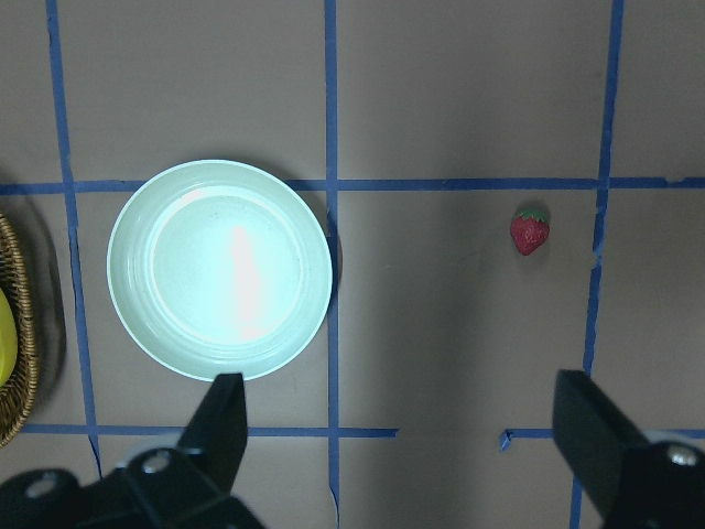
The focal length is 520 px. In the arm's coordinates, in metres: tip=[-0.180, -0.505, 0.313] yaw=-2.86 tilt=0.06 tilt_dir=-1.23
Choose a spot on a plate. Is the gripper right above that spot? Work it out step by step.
Plate: at (221, 274)
Where the gripper would land: (383, 256)
Offset right in the image ≈ -0.147 m
Offset up in the image ≈ -0.014 m
Image right, in the arm's axes = (cos(yaw), sin(yaw)) = (cos(-2.86), sin(-2.86)) = (-0.961, -0.278)
Image up, in the arm's axes = (-sin(yaw), cos(yaw)) = (0.278, -0.961)
Move = offset right × image right + offset up × image up = -0.147 × (-0.961, -0.278) + (-0.014) × (0.278, -0.961) = (0.137, 0.054) m
New position = tip + move = (-0.180, -0.505) + (0.137, 0.054) = (-0.043, -0.451) m
Distance to move = √(0.137² + 0.054²) = 0.147 m
Lined up (within 0.02 m)? 0.147 ≥ 0.02, so no
